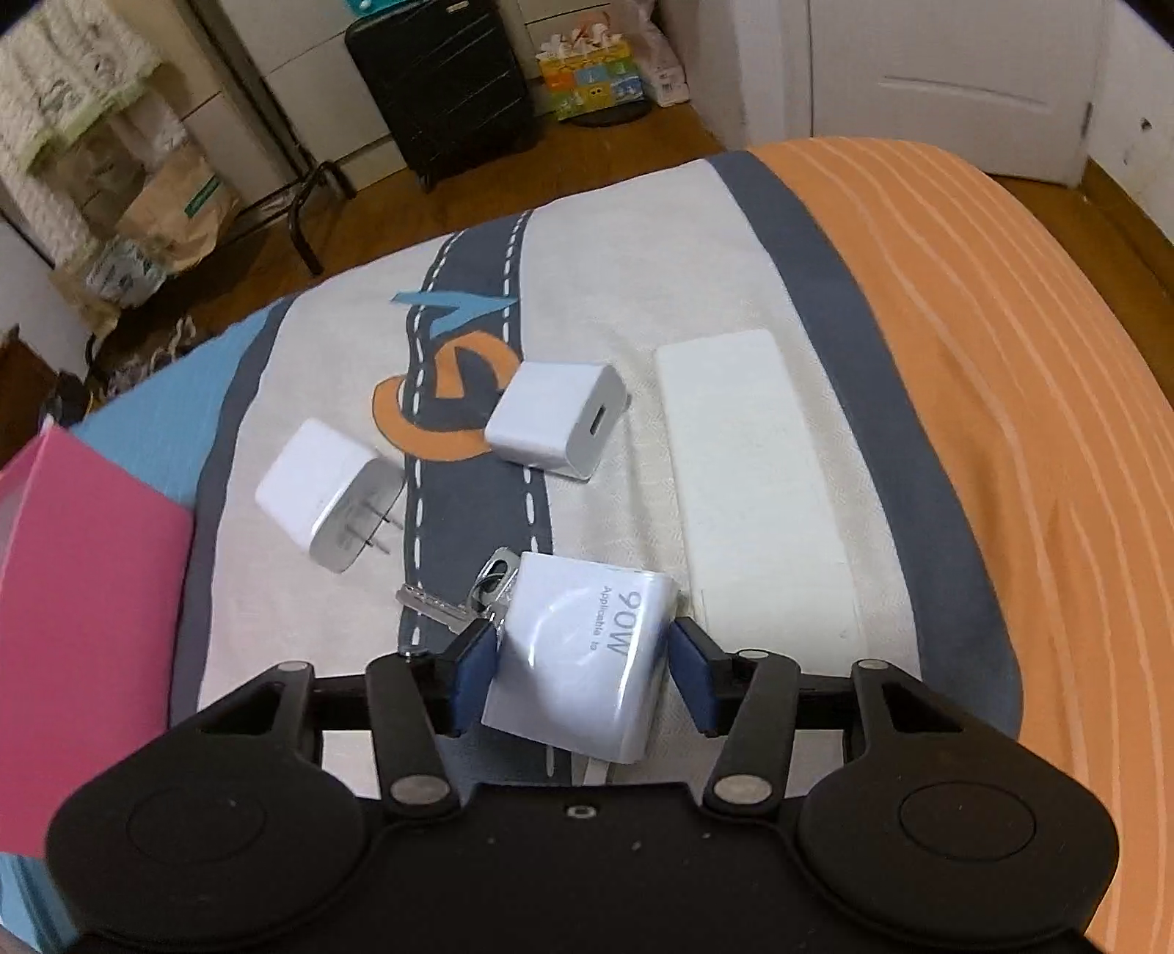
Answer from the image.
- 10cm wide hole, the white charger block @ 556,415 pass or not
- yes
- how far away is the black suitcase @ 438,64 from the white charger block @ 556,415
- 130.2cm
